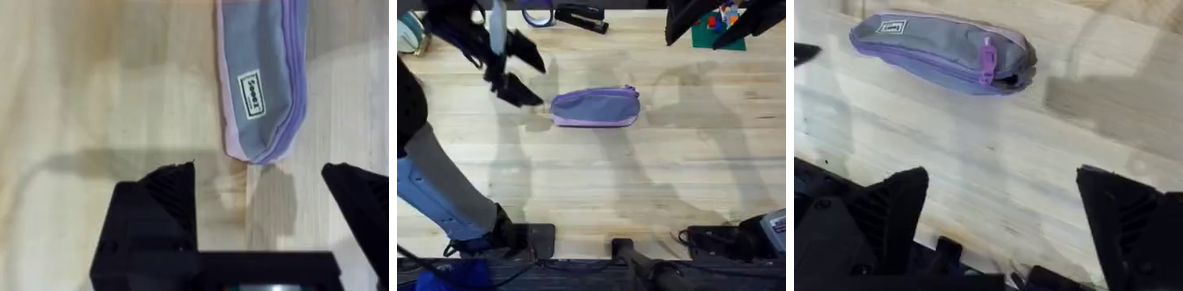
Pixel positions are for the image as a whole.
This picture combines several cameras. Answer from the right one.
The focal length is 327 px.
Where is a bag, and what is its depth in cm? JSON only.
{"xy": [942, 49], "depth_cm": 35.6}
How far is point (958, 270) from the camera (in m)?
0.58
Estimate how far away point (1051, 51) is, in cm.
40.1
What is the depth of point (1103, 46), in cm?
37.9
